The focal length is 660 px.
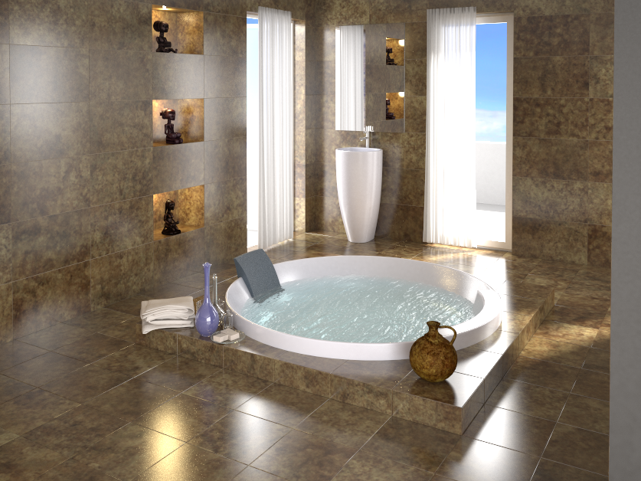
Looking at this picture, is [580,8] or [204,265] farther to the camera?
[580,8]

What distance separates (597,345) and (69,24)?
12.6ft

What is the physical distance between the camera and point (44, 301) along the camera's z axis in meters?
4.34

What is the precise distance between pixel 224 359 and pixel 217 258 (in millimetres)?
2066

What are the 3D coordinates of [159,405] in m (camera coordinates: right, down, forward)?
(-0.78, 0.77, 3.42)

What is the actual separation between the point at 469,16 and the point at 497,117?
15351 mm

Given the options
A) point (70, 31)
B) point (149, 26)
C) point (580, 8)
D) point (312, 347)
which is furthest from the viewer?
point (580, 8)

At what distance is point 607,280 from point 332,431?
3.16 m

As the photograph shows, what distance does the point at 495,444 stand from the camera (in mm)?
3097

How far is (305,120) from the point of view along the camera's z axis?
22.1 ft

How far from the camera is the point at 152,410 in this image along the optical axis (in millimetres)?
3374

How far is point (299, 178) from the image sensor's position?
6900 mm

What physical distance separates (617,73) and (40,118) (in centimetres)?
339

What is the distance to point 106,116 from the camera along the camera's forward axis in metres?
4.50

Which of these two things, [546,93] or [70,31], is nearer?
[70,31]

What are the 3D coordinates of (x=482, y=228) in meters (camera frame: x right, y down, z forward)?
(1.76, -0.14, 7.33)

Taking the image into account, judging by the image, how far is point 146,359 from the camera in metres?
3.93

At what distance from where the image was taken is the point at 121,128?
463cm

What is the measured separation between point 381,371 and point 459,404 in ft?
1.49

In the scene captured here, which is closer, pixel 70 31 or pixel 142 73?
pixel 70 31

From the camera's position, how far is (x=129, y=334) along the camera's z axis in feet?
14.1

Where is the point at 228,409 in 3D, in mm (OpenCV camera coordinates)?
(-438, 781, 3383)

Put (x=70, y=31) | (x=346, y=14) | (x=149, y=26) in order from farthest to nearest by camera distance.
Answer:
1. (x=346, y=14)
2. (x=149, y=26)
3. (x=70, y=31)
